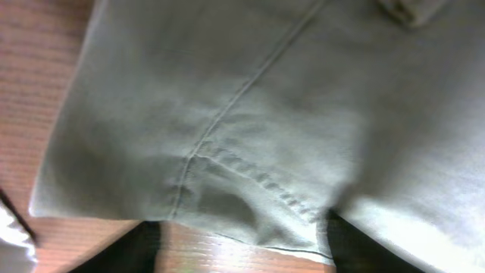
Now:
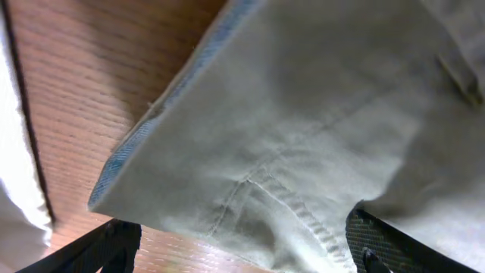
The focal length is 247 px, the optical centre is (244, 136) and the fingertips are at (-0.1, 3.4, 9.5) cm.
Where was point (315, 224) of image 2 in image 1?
[287, 196]
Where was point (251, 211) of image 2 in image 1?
[215, 189]
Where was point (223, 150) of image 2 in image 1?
[152, 125]
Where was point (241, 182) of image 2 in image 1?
[190, 158]
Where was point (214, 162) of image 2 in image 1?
[148, 140]
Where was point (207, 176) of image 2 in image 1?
[146, 156]
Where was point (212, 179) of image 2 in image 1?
[153, 158]
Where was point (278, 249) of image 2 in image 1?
[260, 224]
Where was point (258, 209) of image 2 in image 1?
[223, 185]
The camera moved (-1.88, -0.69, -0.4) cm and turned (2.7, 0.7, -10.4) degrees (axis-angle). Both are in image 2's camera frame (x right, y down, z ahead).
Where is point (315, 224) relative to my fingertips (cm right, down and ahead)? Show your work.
Same point in image 1: (287, 196)
Lens distortion: small
Without the rotation = (287, 196) rotated by (-2.7, -0.7, 10.4) degrees = (272, 215)
Shift in x = 272 - 315 = -43 px
Pixels from centre = 272 - 244 = 28 px
Depth = (focal length * move right - pixels from centre * move ahead) / shift = (247 * (-1.88) - 28 * (-0.4)) / (-43) = (-464.36 - (-11.2)) / (-43) = -453.16 / (-43) = 10.5 cm
Right of the camera = (x - centre x) * depth / focal length = (315 - 244) * 10.5 / 247 = 3.0 cm
Down from the camera = (y - centre y) * depth / focal length = (224 - 136) * 10.5 / 247 = 3.7 cm
From the fingertips = (right, down, depth) - fingertips = (3.0, 3.7, 10.5) - (-0.1, 3.4, 9.5) = (3.1, 0.3, 1.0) cm
Between the fingers? maybe
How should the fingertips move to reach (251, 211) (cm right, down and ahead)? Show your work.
Same point in image 1: (215, 189)
Lens distortion: small
Without the rotation = (215, 189) rotated by (-2.7, -0.7, 10.4) degrees = (201, 195)
Shift in x = 201 - 251 = -50 px
Pixels from centre = 201 - 244 = -43 px
Depth = (focal length * move right - pixels from centre * move ahead) / shift = (247 * (-1.88) - (-43) * (-0.4)) / (-50) = (-464.36 - 17.2) / (-50) = -481.56 / (-50) = 9.6 cm
Right of the camera = (x - centre x) * depth / focal length = (251 - 244) * 9.6 / 247 = 0.3 cm
Down from the camera = (y - centre y) * depth / focal length = (211 - 136) * 9.6 / 247 = 2.9 cm
From the fingertips = (right, down, depth) - fingertips = (0.3, 2.9, 9.6) - (-0.1, 3.4, 9.5) = (0.4, -0.5, 0.1) cm
Between the fingers? yes
